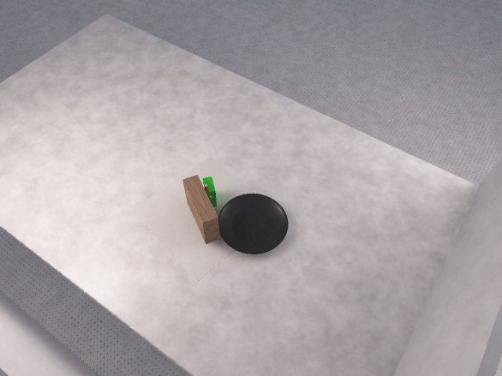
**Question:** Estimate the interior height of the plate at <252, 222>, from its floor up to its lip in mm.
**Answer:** 19 mm

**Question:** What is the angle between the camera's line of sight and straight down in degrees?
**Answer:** 35°

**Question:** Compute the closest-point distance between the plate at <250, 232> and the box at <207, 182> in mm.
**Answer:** 24 mm

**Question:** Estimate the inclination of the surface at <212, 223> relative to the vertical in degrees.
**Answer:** 1°

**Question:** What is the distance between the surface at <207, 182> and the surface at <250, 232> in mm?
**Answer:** 191 mm

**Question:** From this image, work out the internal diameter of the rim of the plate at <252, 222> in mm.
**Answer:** 199 mm

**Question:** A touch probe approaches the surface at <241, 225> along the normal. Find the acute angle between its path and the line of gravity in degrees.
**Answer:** 0°

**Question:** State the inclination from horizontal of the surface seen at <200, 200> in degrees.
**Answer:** 0°

